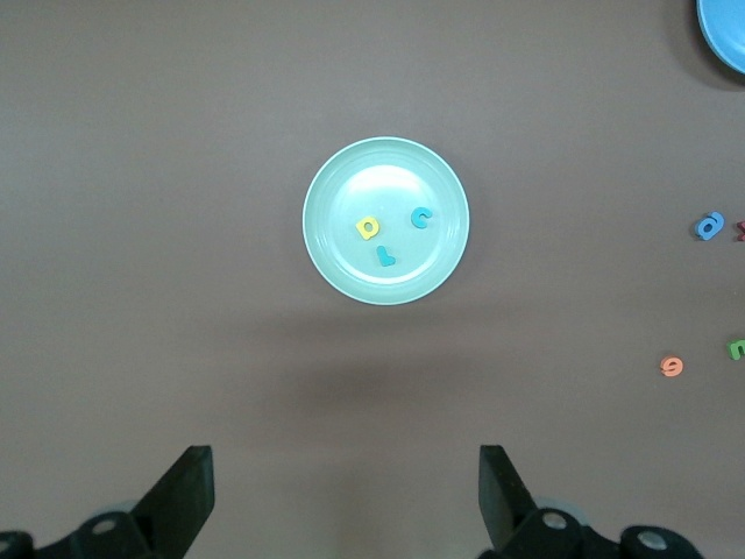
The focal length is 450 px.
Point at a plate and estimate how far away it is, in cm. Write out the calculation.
Pixel: (387, 204)
Endpoints: (385, 138), (385, 304)
Size in the image = 304 - 138 = 166 px
Real size ≈ 19.7 cm
Distance = focal length * real size / size in the image = 450 * 19.7 / 166 = 53.4 cm
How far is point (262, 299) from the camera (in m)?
0.577
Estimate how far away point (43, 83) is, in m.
0.535
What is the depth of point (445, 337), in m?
0.584
